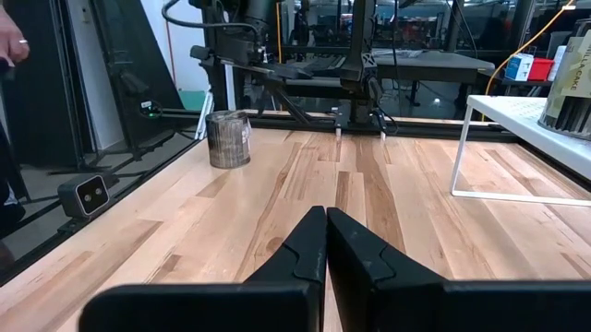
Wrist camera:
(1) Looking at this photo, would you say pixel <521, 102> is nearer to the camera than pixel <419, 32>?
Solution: yes
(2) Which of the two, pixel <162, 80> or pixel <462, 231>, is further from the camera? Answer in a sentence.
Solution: Pixel <162, 80> lies farther out.
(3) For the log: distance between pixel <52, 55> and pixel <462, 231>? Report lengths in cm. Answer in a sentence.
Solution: I get 292.7 cm.
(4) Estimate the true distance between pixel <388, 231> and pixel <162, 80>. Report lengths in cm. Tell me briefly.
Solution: Best guess: 242.9 cm.
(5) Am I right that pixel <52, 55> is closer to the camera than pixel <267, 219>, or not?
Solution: no
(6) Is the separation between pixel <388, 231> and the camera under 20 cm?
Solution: no
